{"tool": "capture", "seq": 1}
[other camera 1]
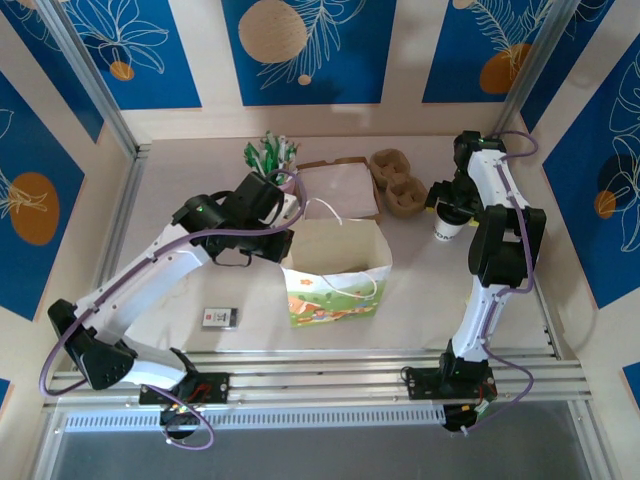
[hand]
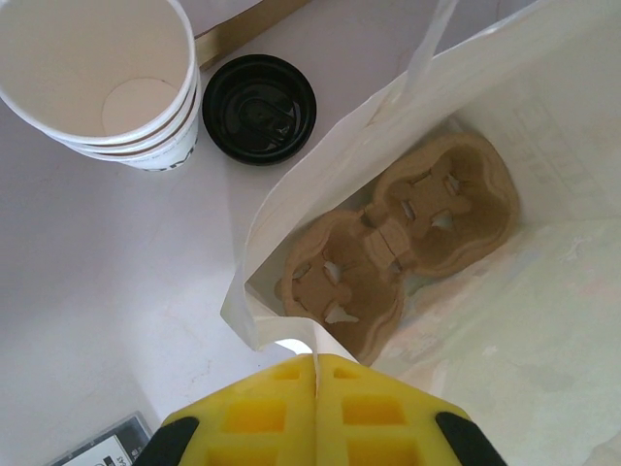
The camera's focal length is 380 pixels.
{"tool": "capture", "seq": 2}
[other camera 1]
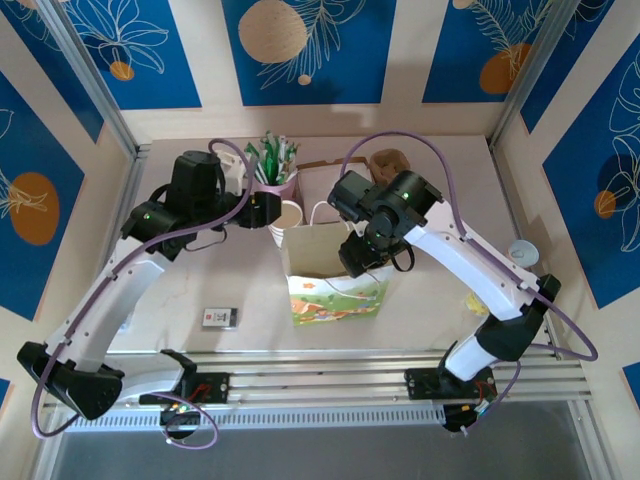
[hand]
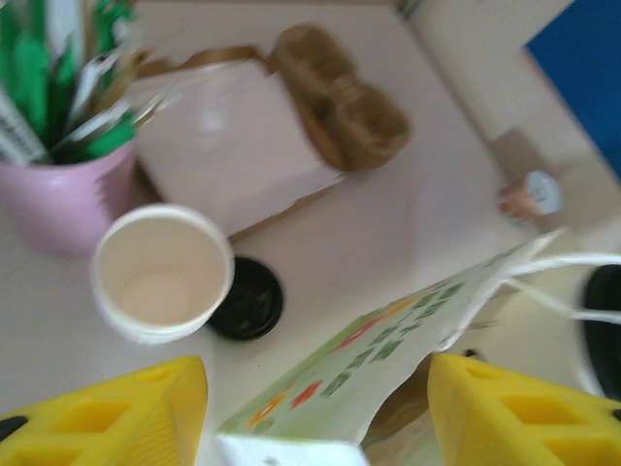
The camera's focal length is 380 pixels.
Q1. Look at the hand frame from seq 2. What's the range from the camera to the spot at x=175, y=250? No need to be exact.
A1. 32 centimeters

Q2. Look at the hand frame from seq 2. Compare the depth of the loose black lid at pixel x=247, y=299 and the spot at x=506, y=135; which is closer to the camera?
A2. the loose black lid at pixel x=247, y=299

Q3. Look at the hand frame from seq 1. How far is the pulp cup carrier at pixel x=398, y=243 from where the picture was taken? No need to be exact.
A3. 30 centimeters

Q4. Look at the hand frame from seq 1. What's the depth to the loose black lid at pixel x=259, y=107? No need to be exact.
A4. 32 centimeters

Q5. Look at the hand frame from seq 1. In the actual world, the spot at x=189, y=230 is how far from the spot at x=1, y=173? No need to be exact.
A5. 14 centimeters

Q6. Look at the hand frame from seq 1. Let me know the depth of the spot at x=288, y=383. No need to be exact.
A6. 8 centimeters

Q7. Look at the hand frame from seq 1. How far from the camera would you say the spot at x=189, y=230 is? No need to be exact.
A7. 31 centimeters

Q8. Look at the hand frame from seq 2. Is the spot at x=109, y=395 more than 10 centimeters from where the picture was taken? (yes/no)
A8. no

